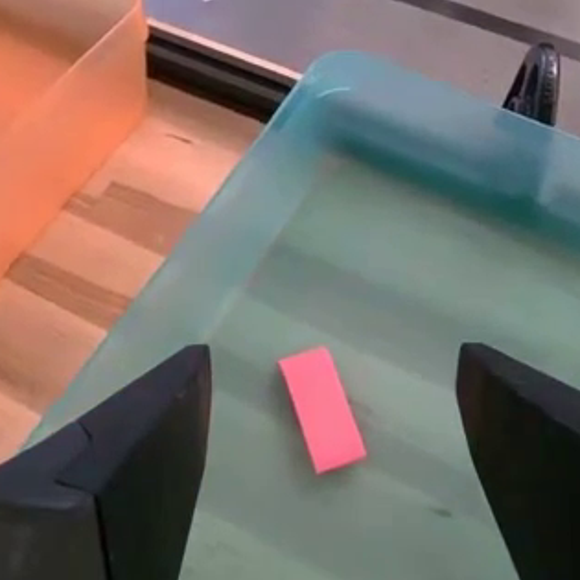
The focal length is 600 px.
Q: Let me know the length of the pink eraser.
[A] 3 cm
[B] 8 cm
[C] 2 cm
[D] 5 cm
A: D
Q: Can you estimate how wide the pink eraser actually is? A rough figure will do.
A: 2 cm
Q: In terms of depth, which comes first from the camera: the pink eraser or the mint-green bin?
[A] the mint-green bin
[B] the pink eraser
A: B
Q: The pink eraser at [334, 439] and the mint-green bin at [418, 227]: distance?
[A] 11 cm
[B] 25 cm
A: A
